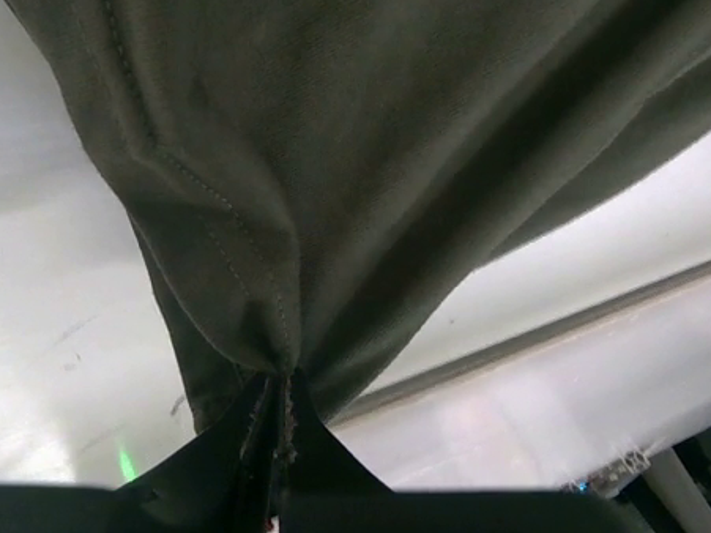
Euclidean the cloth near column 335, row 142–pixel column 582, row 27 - 89 mm.
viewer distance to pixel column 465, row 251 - 234 mm.
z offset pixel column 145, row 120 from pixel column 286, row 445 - 43 mm.
